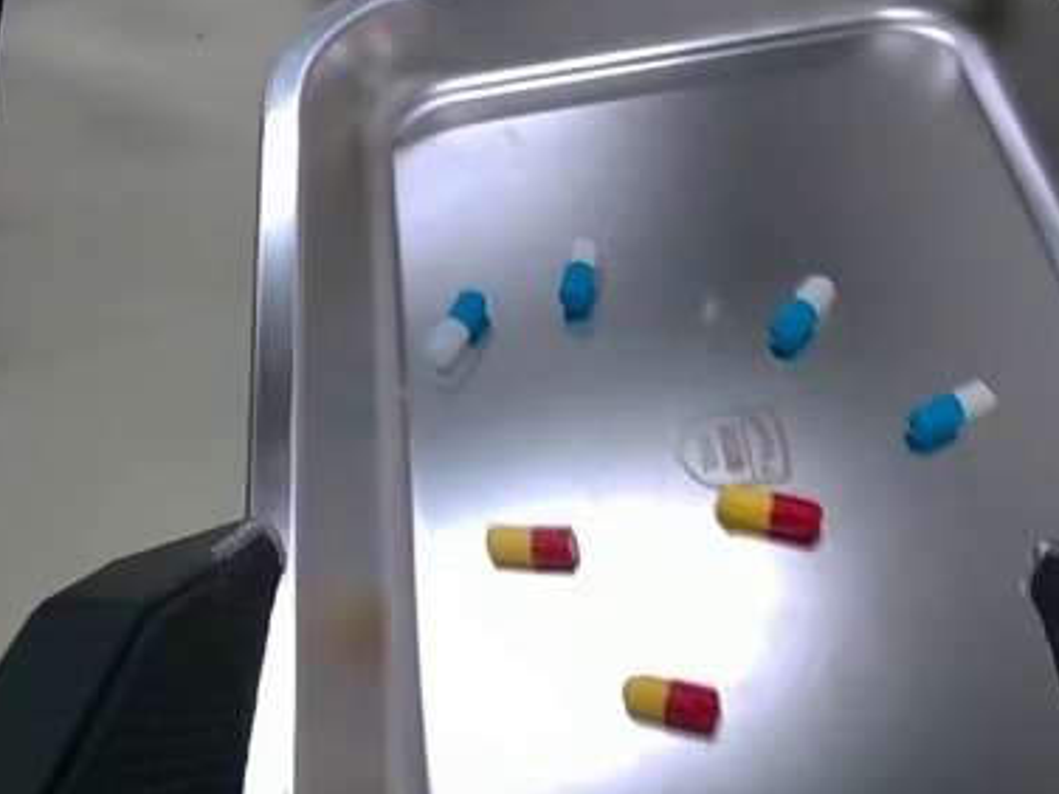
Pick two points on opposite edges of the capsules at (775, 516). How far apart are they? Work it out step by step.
Real size ≈ 2.2 cm
Edges: (715, 503), (820, 526)
Size in pixels = √((820 − 715)² + (526 − 503)²) = 107 px
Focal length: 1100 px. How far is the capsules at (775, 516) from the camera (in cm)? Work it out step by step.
Depth = focal length × real size / size in pixels = 1100 × 2.2 / 107 = 22.6 cm
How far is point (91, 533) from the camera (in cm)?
25.8
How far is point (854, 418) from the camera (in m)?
0.249
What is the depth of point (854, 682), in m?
0.219
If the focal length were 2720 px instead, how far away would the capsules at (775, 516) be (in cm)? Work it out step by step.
Depth = focal length × real size / size in pixels = 2720 × 2.2 / 107 = 55.9 cm
